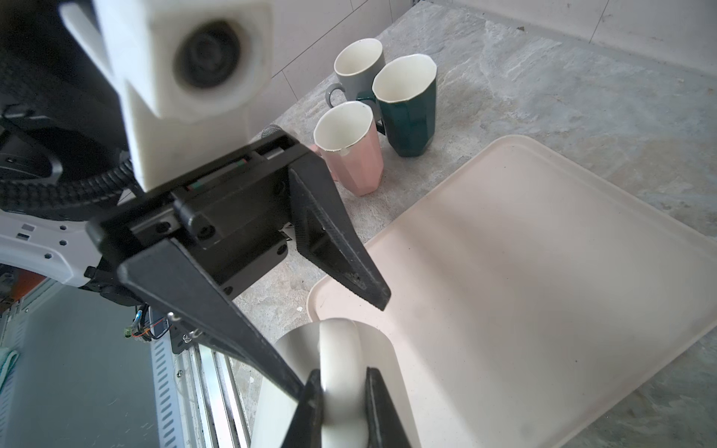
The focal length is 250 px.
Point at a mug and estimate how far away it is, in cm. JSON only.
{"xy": [404, 83], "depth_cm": 36.1}
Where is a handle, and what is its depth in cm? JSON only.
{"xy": [334, 86], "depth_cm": 41.6}
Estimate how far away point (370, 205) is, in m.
0.405
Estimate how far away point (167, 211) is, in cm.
10.7
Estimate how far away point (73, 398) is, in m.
0.447
